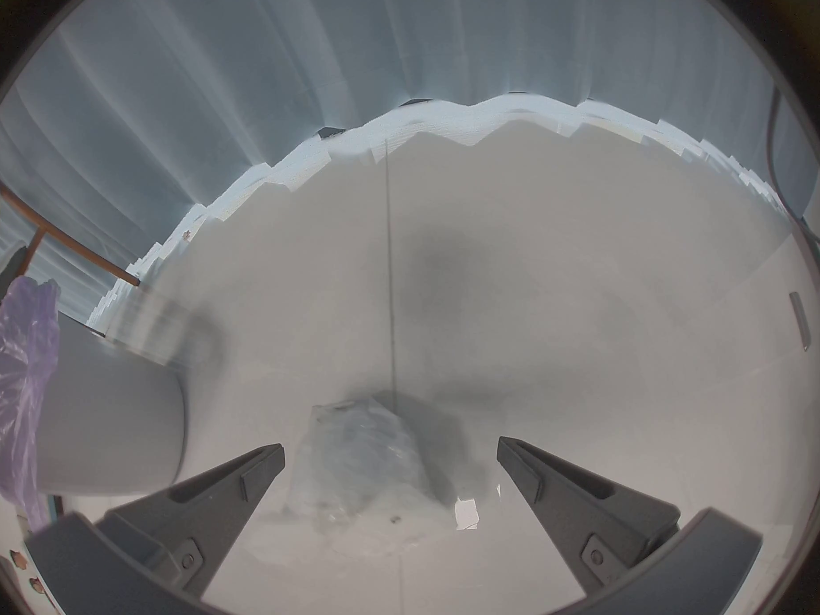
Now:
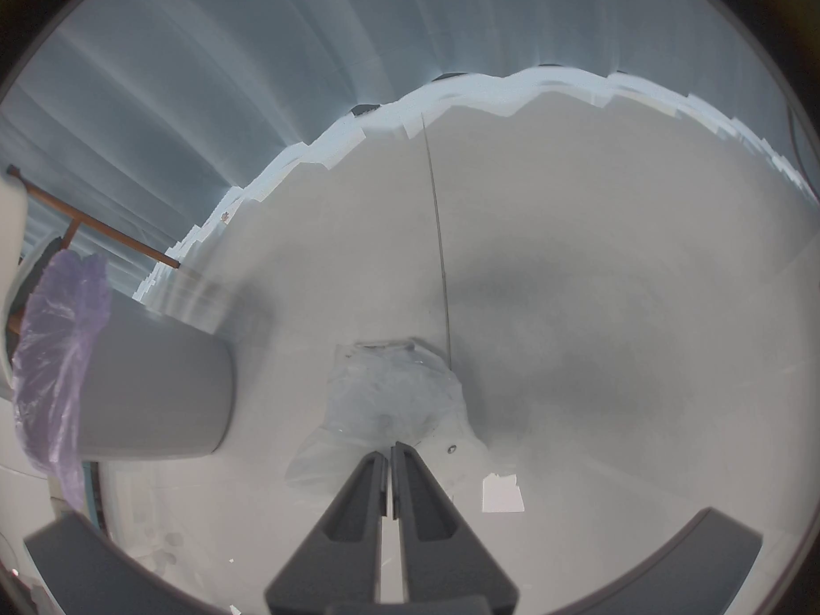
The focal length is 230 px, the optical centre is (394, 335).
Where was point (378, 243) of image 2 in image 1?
[332, 271]
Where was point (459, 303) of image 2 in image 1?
[410, 335]
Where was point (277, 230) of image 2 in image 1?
[236, 253]
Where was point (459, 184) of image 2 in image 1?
[416, 211]
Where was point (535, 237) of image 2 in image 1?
[489, 265]
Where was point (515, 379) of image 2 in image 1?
[467, 414]
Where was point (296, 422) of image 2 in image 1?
hidden
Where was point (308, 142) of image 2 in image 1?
[271, 164]
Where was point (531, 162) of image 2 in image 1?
[488, 188]
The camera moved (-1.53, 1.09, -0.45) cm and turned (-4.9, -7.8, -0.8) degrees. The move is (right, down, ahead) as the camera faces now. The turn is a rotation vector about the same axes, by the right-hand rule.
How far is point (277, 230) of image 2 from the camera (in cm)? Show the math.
Same point in image 1: (236, 253)
Lens distortion: too large to triangulate
Estimated depth: about 33.5 cm
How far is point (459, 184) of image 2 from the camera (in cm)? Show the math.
Same point in image 1: (416, 211)
Lens distortion: too large to triangulate
Estimated depth: about 21.6 cm
